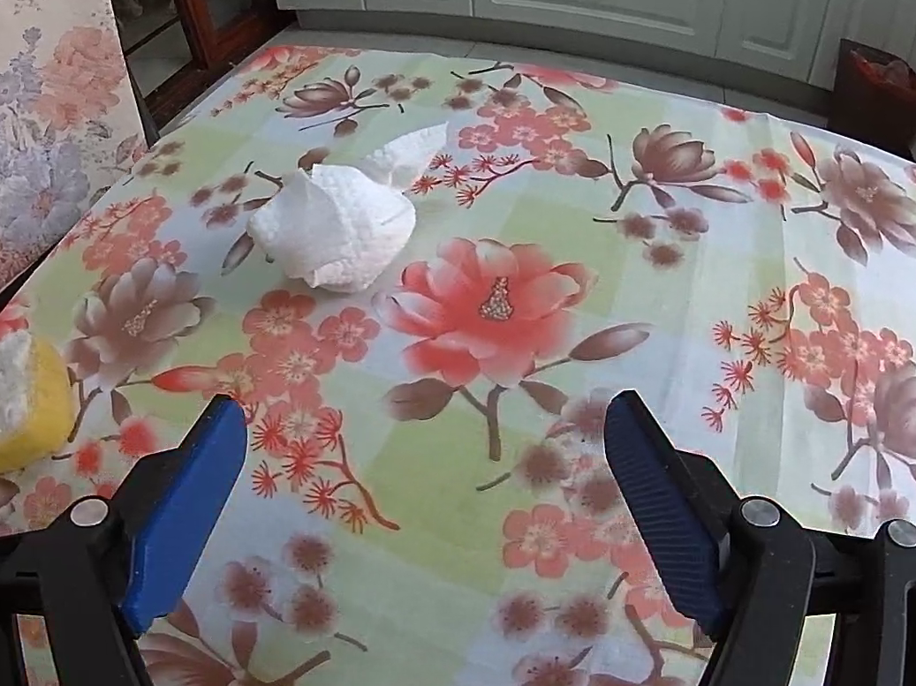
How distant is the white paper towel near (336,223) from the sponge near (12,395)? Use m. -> 0.16 m
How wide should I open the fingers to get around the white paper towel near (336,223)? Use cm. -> 4 cm
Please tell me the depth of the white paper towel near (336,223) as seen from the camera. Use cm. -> 19 cm
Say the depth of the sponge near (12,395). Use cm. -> 17 cm
